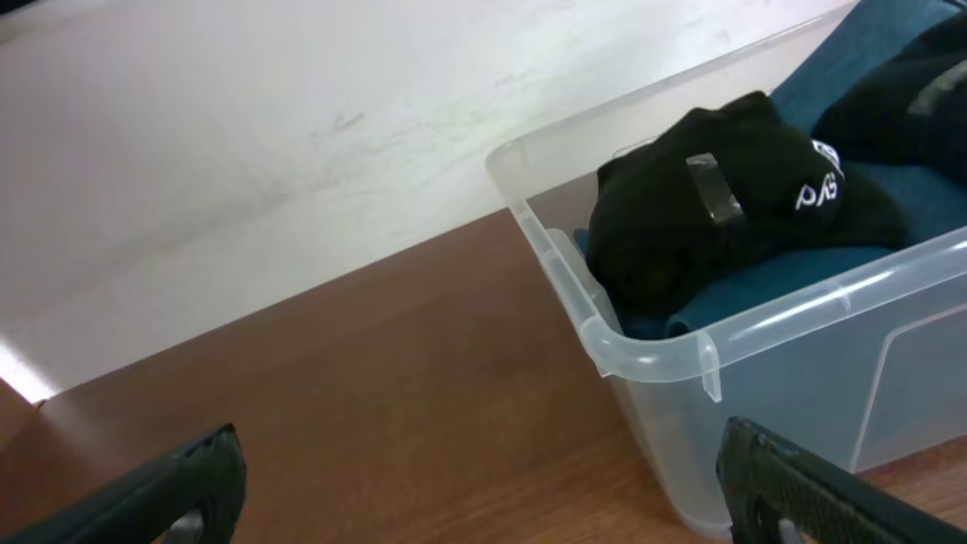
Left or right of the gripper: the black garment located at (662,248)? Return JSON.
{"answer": "right"}

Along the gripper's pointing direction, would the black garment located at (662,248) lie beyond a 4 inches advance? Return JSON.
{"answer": true}

